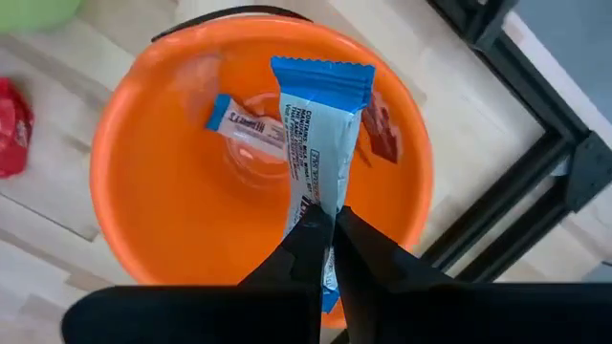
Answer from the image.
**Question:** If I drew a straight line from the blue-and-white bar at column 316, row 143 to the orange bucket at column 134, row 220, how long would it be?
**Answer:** 11.9 cm

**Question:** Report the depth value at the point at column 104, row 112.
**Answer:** 13.5 cm

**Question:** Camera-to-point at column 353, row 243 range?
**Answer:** 7.9 cm

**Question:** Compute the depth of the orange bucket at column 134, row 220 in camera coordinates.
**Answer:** 16.4 cm

